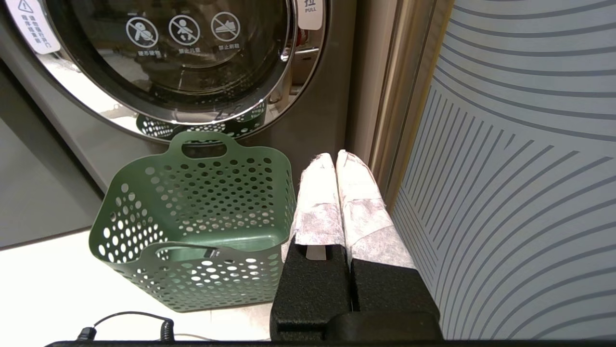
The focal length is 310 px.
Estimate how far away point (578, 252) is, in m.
0.205
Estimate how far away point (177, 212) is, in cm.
81.0
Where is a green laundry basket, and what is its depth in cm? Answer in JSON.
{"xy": [189, 234], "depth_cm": 86.6}
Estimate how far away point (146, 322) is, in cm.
73.5
